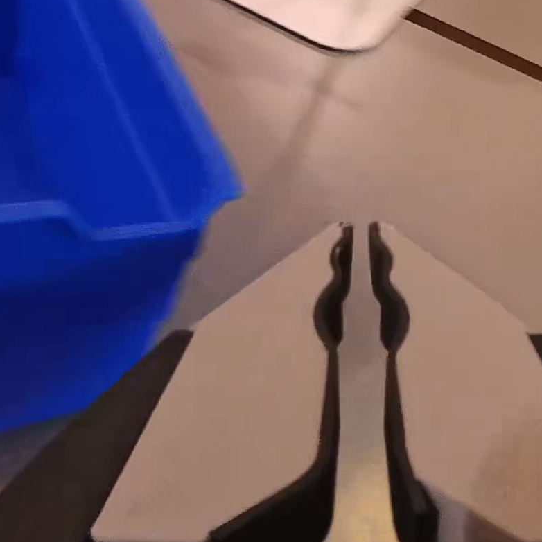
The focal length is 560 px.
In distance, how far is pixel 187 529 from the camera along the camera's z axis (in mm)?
67

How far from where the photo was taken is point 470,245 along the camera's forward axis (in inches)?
10.60

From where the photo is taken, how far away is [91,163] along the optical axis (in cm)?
20.2

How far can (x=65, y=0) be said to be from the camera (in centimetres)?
20.8

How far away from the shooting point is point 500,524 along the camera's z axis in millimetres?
61

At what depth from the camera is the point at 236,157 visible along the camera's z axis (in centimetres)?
28.6

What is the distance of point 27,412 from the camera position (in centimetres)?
17.9

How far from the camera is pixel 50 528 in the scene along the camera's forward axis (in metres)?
0.069
